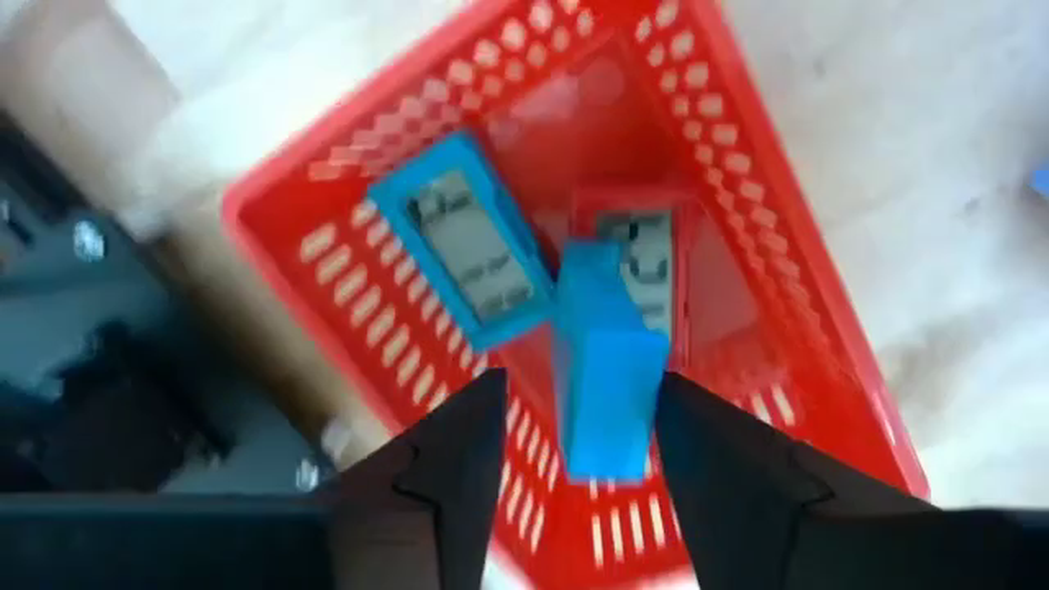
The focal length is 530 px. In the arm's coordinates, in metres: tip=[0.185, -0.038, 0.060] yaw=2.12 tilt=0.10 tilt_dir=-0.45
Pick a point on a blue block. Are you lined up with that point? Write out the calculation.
Blue block: pixel (610, 353)
Spot straight below the gripper: (578, 392)
Gap right in the image ≈ 0.006 m
Gap up in the image ≈ 0.014 m
Image right, in the arm's axes = (cos(yaw), sin(yaw)) = (cos(2.12), sin(2.12)) = (-0.522, 0.853)
Image up, in the arm's axes = (-sin(yaw), cos(yaw)) = (-0.853, -0.522)
Move = gap right · image right + gap up · image up = 0.006 · (-0.522, 0.853) + 0.014 · (-0.853, -0.522) = (-0.015, -0.002) m
Goal = tip + move = (0.185, -0.038) + (-0.015, -0.002) = (0.170, -0.040) m
Length of the move = √((-0.015)² + (-0.002)²) = 0.015 m
Lined up (within 0.02 m)? 0.015 < 0.02, so yes
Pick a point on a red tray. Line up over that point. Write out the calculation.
Red tray: pixel (599, 89)
Spot straight below the gripper: (578, 392)
Gap right in the image ≈ 0.004 m
Gap up in the image ≈ 0.056 m
Image right, in the arm's axes = (cos(yaw), sin(yaw)) = (cos(2.12), sin(2.12)) = (-0.522, 0.853)
Image up, in the arm's axes = (-sin(yaw), cos(yaw)) = (-0.853, -0.522)
Move = gap right · image right + gap up · image up = 0.004 · (-0.522, 0.853) + 0.056 · (-0.853, -0.522) = (-0.050, -0.026) m
Goal = tip + move = (0.185, -0.038) + (-0.050, -0.026) = (0.135, -0.064) m
Length of the move = √((-0.050)² + (-0.026)²) = 0.056 m
Already lined up (within 0.02 m)? 0.056 ≥ 0.02, so no
